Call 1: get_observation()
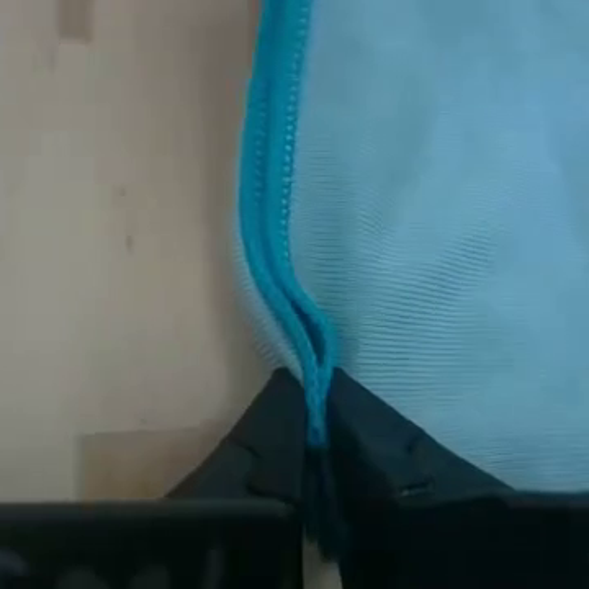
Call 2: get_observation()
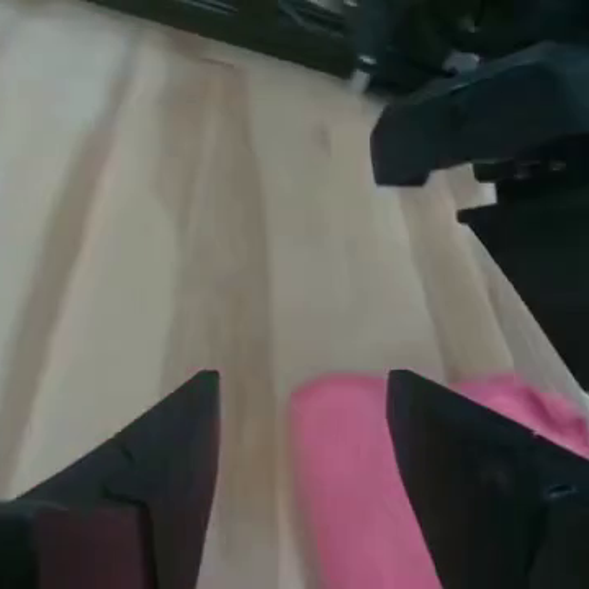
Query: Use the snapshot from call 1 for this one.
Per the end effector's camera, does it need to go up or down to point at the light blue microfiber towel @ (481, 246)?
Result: up
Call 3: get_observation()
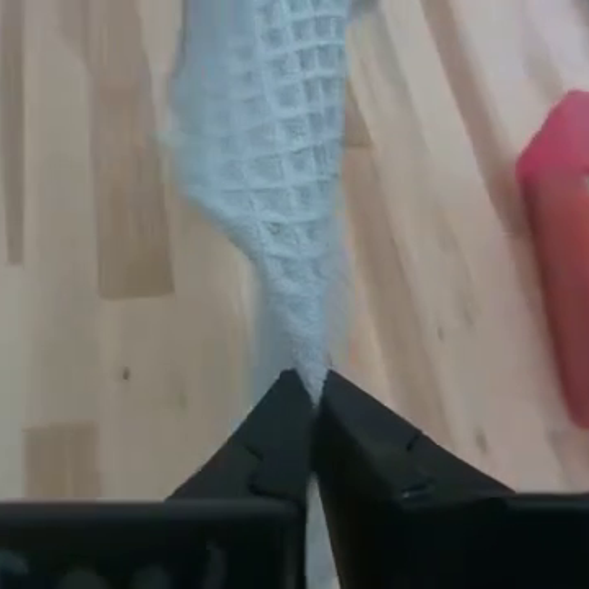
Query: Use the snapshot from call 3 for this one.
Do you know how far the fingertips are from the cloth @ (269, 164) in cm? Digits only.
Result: 4.7
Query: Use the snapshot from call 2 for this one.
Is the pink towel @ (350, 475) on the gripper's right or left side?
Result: right
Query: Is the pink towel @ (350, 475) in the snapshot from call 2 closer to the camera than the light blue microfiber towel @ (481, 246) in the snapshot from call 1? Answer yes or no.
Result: no
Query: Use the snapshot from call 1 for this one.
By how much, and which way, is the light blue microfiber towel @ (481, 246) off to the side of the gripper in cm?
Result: right by 5.0
